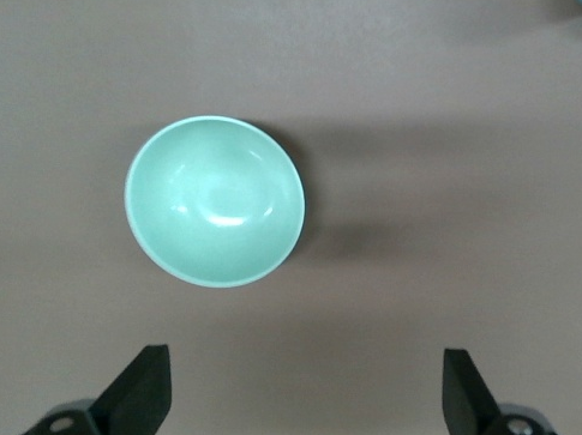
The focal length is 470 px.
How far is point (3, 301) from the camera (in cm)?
43.1
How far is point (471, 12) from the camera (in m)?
0.364
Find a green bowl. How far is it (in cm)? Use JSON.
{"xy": [214, 191], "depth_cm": 39.8}
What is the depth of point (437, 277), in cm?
42.0
